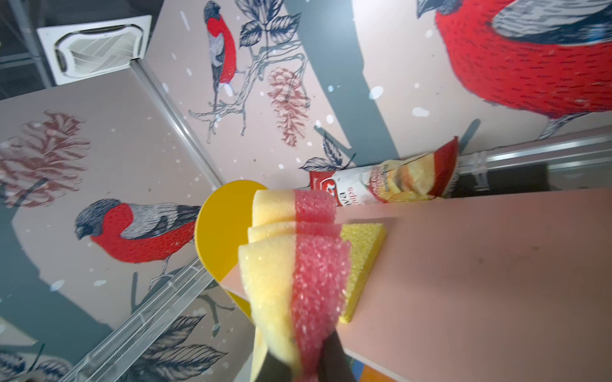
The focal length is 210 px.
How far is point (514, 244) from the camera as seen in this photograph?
19.0cm

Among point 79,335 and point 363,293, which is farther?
point 79,335

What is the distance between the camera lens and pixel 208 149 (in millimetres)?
747

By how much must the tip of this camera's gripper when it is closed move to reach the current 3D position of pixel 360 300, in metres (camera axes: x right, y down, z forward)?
(0.059, 0.059, 0.129)

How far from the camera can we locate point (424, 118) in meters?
0.340

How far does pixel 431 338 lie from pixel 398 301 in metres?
0.038

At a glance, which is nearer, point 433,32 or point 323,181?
point 433,32

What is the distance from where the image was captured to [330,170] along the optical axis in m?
0.509

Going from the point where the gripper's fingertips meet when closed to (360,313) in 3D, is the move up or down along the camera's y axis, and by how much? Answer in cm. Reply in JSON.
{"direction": "down", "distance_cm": 6.6}

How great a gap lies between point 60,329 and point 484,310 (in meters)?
0.840

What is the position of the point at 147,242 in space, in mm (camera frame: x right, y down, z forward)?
(-479, 156, 652)

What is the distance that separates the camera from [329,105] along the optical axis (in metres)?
0.424

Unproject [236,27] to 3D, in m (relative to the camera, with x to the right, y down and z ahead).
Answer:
(-0.142, -0.312, 0.445)

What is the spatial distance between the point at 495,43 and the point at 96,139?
879 millimetres

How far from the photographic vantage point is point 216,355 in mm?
741

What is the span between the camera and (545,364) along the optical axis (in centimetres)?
12.7

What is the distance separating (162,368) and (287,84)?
2.710ft

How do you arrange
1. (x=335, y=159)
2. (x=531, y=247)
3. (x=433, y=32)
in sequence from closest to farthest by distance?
(x=531, y=247) < (x=433, y=32) < (x=335, y=159)

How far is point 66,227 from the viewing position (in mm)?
544

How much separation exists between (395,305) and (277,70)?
1.433 feet

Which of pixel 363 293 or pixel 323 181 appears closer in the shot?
pixel 363 293

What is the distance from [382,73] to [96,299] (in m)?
0.837

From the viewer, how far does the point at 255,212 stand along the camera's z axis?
0.095 metres

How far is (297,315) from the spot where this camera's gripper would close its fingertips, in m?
0.029

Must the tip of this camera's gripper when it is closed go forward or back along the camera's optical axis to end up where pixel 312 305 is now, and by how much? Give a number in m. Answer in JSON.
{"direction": "back", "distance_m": 0.025}

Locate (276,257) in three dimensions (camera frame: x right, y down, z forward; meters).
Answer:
(-0.010, 0.022, 0.074)

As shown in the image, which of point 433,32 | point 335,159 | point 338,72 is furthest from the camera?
point 335,159
